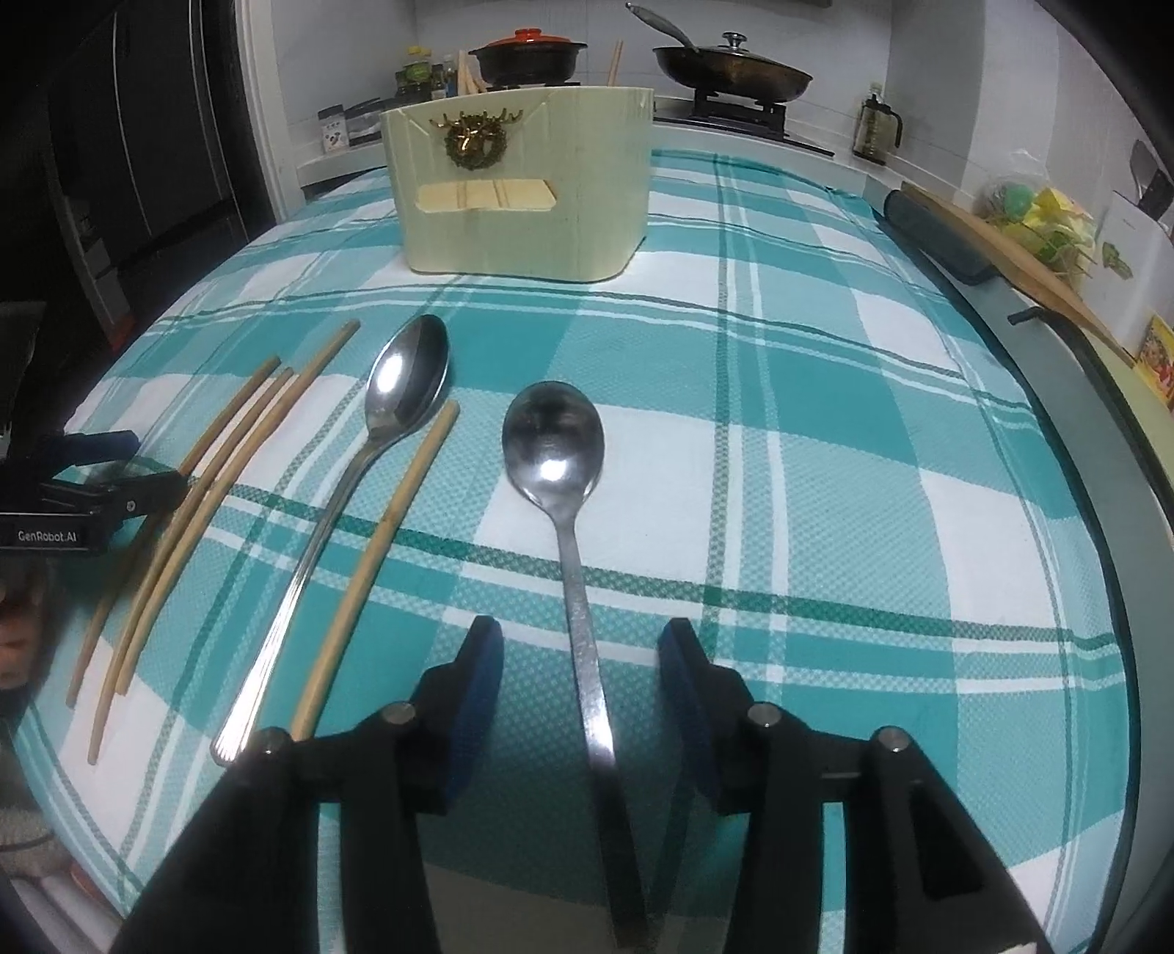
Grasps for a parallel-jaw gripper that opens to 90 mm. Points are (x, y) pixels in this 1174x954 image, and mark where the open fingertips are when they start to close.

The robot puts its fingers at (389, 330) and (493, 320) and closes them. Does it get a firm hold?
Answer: No

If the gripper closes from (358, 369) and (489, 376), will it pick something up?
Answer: Yes

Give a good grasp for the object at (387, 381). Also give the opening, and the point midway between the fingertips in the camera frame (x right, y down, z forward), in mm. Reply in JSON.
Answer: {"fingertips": [[354, 388], [473, 376]], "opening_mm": 58, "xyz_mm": [-74, -55, 184]}

